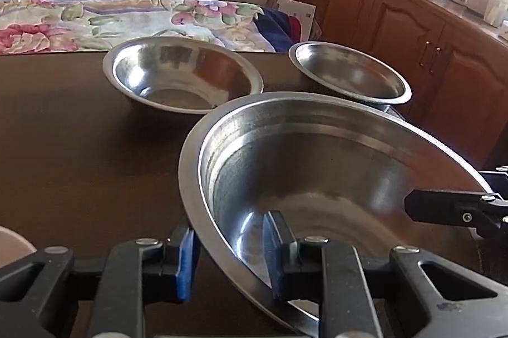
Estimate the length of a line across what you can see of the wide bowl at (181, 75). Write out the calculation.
Real size ≈ 13.4 cm
Opposite edges: (103, 65), (262, 86)
Size in pixels = √((262 - 103)² + (86 - 65)²) = 160 px
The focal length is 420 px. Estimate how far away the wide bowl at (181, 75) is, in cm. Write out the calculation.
Distance from the camera = focal length × real size / size in pixels = 420 × 13.4 / 160 = 35.2 cm
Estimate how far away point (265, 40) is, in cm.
129.9
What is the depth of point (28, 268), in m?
0.084
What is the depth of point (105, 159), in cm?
28.8
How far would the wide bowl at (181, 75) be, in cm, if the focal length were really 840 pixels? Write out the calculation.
Distance from the camera = focal length × real size / size in pixels = 840 × 13.4 / 160 = 70.3 cm
